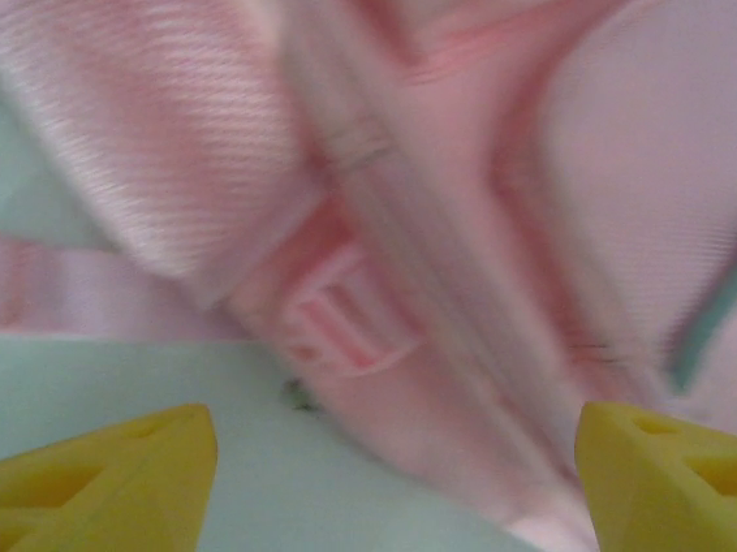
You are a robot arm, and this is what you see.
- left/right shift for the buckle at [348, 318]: left by 1.2 centimeters
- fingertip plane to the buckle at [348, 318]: 4.2 centimeters
